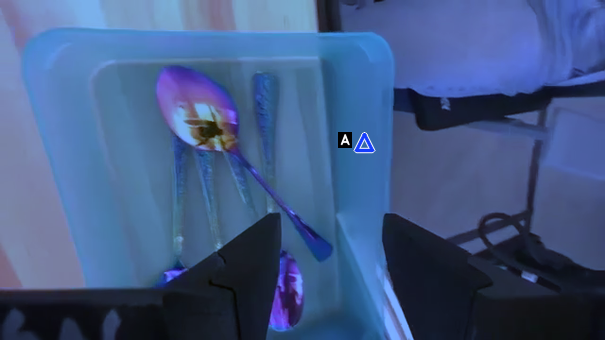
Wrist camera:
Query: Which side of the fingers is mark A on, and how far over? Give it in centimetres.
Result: right: 3.7 cm
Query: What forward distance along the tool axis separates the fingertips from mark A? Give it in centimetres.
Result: around 14.4 cm
